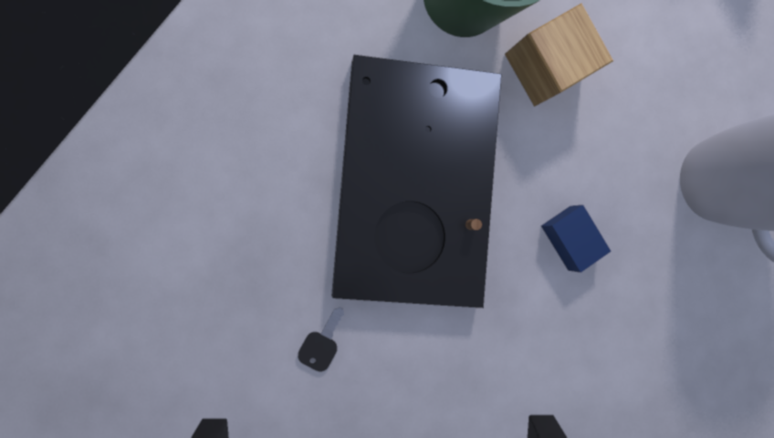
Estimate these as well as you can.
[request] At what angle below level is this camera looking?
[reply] 81 deg.
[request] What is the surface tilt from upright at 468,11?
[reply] 8 deg.
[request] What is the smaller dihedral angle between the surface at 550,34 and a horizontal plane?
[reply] 0 deg.
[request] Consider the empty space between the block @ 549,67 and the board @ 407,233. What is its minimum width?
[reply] 1.6 cm.
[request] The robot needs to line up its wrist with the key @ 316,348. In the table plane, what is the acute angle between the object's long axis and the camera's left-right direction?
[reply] 61 deg.
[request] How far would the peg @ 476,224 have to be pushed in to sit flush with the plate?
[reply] 1.3 cm.
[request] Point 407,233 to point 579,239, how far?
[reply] 11.8 cm.
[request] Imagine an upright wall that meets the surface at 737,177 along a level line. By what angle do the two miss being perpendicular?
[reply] 88 deg.
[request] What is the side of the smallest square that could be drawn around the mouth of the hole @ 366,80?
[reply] 0.6 cm.
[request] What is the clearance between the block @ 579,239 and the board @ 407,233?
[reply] 4.3 cm.
